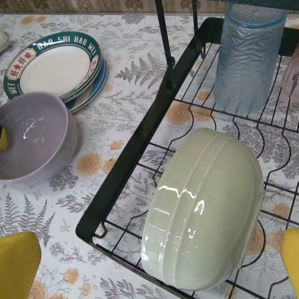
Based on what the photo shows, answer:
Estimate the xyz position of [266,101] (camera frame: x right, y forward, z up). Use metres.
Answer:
(0.180, 0.367, 0.074)

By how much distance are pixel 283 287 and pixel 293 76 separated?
27.5 centimetres

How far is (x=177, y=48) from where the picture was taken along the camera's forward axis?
496 mm

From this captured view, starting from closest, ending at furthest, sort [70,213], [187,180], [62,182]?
1. [187,180]
2. [70,213]
3. [62,182]

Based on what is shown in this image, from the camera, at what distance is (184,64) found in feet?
1.307

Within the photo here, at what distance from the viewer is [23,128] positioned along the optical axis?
42.5 centimetres

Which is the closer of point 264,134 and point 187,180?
point 187,180

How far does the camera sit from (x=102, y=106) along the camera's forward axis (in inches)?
17.98

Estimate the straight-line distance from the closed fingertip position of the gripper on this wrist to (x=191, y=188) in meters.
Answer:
0.086

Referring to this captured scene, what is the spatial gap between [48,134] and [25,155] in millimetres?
50

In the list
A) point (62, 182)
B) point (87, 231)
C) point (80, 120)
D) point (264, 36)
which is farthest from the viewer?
point (80, 120)

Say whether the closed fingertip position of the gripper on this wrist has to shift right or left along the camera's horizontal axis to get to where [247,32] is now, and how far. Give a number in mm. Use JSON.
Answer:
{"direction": "right", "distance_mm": 104}

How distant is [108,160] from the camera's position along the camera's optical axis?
0.397m

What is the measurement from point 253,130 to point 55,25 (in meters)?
0.553

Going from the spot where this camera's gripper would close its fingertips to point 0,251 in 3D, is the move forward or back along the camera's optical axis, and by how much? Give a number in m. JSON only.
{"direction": "back", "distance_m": 0.018}

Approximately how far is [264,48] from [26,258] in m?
0.301

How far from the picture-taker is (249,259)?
29.0 centimetres

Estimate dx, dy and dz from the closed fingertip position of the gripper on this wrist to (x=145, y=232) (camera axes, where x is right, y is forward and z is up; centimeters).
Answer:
(-0.7, 9.0, -2.7)

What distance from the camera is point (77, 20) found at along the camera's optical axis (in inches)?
24.27

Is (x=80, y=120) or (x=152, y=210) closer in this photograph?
(x=152, y=210)

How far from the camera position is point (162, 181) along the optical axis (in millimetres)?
183

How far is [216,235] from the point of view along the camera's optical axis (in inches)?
6.84

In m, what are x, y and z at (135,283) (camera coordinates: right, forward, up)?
(-0.017, 0.302, -0.167)

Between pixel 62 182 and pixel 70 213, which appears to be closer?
pixel 70 213

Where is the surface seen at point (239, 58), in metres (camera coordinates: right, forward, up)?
(0.109, 0.293, 0.111)

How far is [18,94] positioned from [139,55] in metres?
0.251

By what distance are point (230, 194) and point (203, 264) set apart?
5.6cm
